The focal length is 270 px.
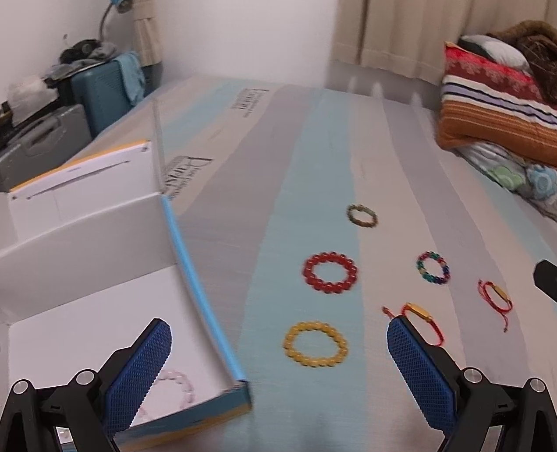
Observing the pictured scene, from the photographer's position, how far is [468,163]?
2.520ft

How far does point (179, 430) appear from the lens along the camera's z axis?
167mm

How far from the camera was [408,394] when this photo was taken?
0.769ft

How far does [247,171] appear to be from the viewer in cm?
57.4

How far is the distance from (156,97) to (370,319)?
1.135 metres

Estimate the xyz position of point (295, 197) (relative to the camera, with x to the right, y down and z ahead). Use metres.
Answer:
(0.032, -0.053, 0.506)

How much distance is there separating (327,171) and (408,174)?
0.226m

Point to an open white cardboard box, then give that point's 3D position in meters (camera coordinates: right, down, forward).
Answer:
(74,293), at (-0.286, 0.088, 0.289)

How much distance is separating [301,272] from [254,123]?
60.2 centimetres

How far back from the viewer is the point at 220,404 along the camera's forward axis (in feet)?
0.508

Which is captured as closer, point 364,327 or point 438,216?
point 364,327

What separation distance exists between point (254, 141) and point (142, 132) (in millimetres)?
378

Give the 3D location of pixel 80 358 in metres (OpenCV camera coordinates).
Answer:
(-0.245, 0.157, 0.235)

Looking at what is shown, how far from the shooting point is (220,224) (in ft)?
1.415

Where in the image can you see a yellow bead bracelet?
(315, 344)

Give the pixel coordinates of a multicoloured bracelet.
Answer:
(433, 267)

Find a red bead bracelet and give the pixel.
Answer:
(329, 272)

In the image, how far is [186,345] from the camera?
27.2cm

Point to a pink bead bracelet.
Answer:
[179,387]

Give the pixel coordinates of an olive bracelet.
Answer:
(362, 215)

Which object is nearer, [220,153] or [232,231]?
[232,231]

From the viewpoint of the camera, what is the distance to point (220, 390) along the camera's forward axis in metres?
0.238

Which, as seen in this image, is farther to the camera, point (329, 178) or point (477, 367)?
point (329, 178)
